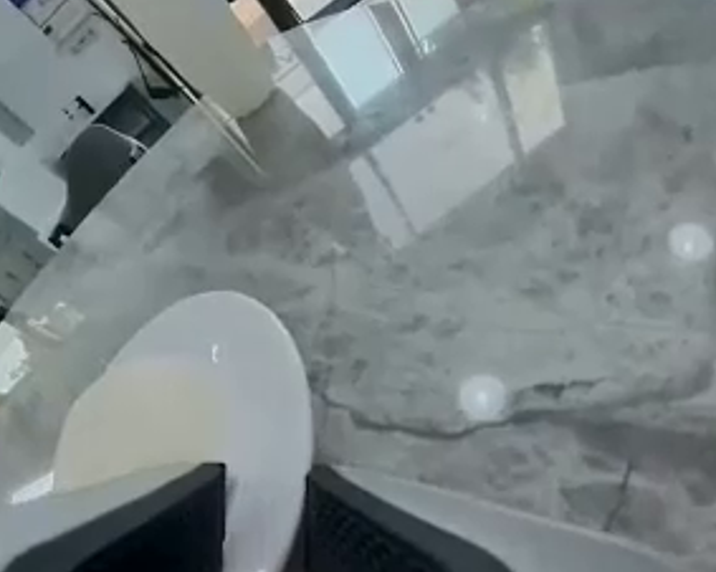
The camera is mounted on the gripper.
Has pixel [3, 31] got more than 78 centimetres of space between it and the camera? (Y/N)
Y
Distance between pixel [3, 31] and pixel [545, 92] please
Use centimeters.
My estimate is 344.0 centimetres.
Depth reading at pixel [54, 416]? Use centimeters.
It's 20.6 centimetres away.
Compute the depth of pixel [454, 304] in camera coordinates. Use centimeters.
11.9 centimetres, roughly.
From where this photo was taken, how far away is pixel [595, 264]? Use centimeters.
I'd say 10.3 centimetres.
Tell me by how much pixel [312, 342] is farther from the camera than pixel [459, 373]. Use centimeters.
Roughly 3.1 centimetres.
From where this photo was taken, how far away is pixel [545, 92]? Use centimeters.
It's roughly 15.0 centimetres from the lens.
